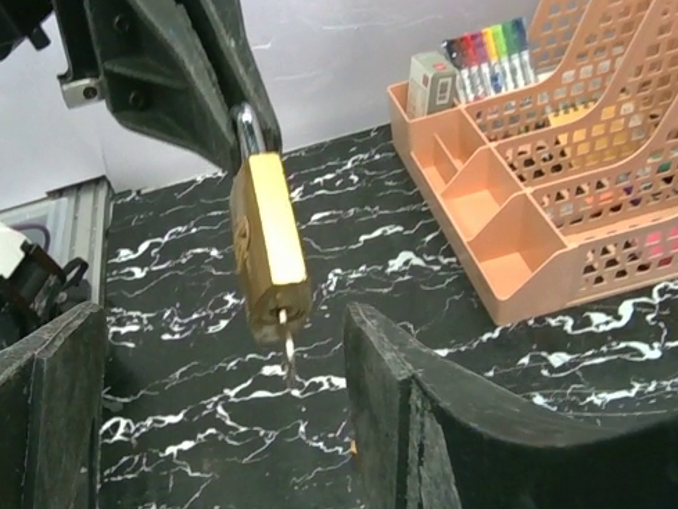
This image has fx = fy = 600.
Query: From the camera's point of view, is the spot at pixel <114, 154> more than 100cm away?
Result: nope
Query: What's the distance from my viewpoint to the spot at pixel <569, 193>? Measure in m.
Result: around 0.636m
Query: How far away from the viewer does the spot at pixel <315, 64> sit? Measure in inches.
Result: around 32.7in
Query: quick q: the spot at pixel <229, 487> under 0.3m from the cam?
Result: nope
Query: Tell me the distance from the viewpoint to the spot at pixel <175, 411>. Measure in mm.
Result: around 593mm
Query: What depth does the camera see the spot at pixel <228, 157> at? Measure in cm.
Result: around 19.1cm
